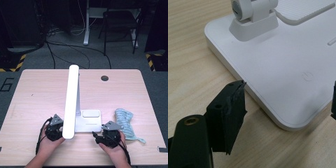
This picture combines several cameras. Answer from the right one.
How far back from the lens is the power symbol at (x=309, y=75)? In centimetres, please. Tell me briefly. I'd say 11.8 cm.
depth check: the point at (x=226, y=148) vs the point at (x=187, y=107), which is farther
Tell me briefly. The point at (x=187, y=107) sits farther back.
what depth is the hinge block at (x=252, y=16) at
In centimetres, please. Tell me briefly. About 12.8 cm from the camera.
At what distance from the camera does the point at (x=217, y=19) appear? In centimetres, please. Tell me briefly. Roughly 14.9 cm.
Please compute the straight-line distance between the point at (x=187, y=107) and the hinge block at (x=252, y=16). In centimetres, please. Tell me briefly. About 8.7 cm apart.
